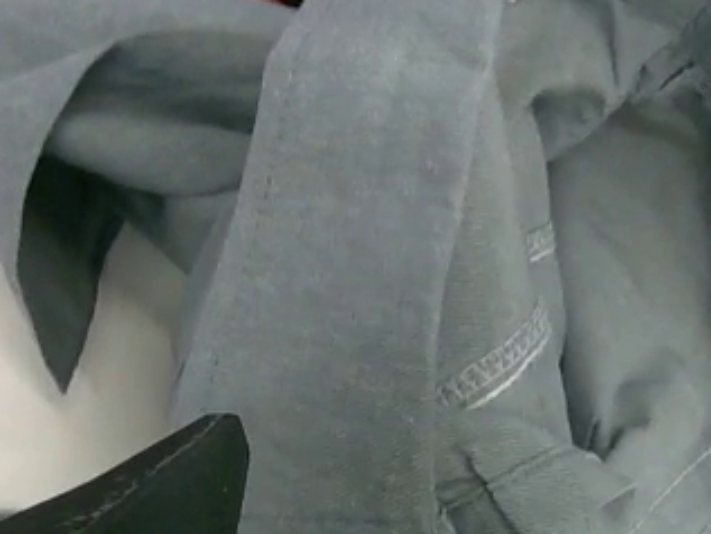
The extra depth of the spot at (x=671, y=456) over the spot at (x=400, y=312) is 114mm.
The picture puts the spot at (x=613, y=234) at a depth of 314mm.
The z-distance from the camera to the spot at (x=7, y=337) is 336mm.
